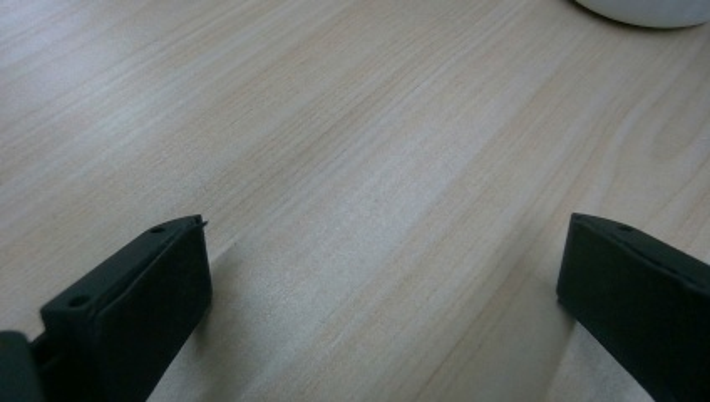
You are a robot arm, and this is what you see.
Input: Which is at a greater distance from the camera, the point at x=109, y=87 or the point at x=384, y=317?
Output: The point at x=109, y=87
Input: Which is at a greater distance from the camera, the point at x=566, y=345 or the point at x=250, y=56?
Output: The point at x=250, y=56
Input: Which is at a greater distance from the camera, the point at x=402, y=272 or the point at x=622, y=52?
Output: The point at x=622, y=52
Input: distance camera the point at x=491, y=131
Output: 0.124 m
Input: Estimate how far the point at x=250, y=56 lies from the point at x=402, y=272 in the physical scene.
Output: 0.101 m
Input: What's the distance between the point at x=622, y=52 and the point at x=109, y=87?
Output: 0.197 m
